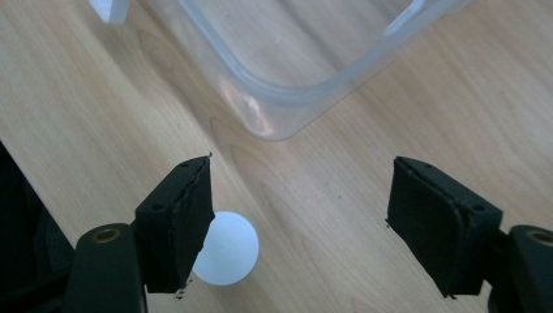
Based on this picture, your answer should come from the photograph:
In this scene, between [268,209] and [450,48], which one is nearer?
[268,209]

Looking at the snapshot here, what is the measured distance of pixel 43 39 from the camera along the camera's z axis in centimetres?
22.6

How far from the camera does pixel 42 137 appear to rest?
210 mm

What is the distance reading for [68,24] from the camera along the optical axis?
0.756 feet

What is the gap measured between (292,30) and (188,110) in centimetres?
11.4

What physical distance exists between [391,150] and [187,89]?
175 mm

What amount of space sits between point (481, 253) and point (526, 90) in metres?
0.275

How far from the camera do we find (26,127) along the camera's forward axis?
0.211m

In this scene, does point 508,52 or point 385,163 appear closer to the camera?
point 385,163

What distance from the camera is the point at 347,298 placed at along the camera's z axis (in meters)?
0.207

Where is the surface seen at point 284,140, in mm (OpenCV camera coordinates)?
(7, -13, 228)

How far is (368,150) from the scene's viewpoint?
232 mm

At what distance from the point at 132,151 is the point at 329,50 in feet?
0.597

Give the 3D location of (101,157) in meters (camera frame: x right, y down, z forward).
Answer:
(-0.131, 0.001, 0.212)

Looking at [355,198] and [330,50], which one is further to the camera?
[330,50]

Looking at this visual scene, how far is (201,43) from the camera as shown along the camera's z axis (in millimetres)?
237

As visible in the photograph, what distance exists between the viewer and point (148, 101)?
0.223 m

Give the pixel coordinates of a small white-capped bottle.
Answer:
(226, 249)
